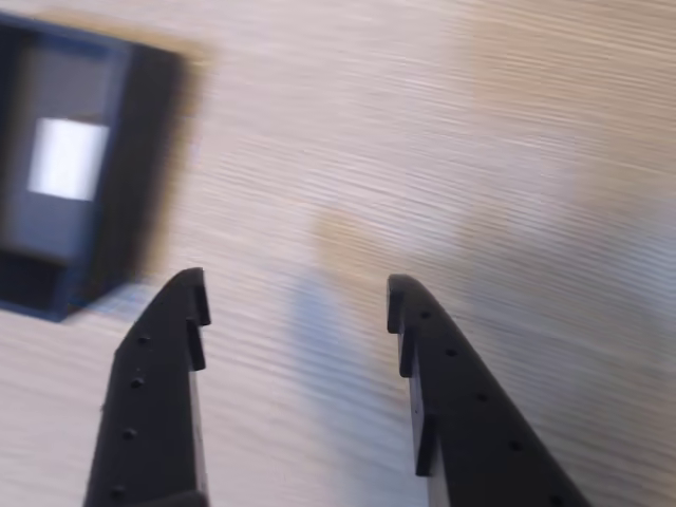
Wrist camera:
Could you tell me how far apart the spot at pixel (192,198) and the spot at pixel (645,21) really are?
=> Best guess: 20.1cm.
